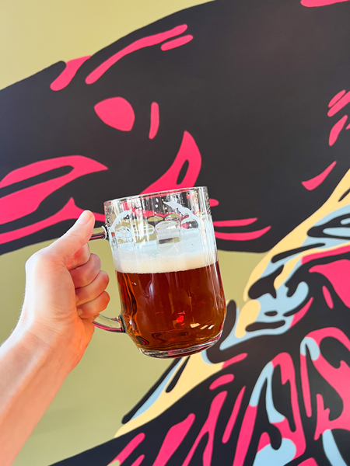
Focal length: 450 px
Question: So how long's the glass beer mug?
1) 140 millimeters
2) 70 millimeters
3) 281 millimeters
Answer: 1)

